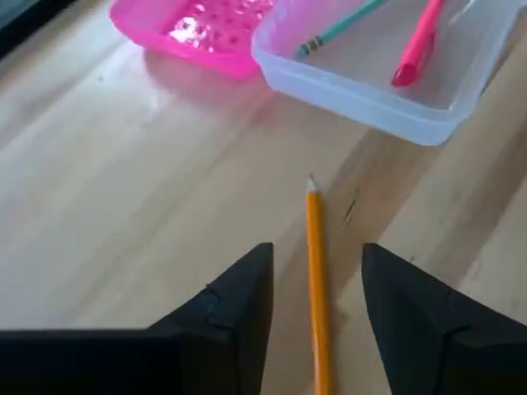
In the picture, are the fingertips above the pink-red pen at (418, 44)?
no
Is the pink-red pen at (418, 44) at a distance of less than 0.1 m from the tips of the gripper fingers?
no
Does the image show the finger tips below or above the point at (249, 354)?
above
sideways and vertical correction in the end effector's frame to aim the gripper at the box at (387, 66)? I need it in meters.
right: 0.056 m, then up: 0.059 m
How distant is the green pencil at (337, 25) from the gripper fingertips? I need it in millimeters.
213 mm
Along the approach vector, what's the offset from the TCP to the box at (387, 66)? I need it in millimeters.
165 mm
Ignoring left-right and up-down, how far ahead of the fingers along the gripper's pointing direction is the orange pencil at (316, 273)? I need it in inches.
2.6 in
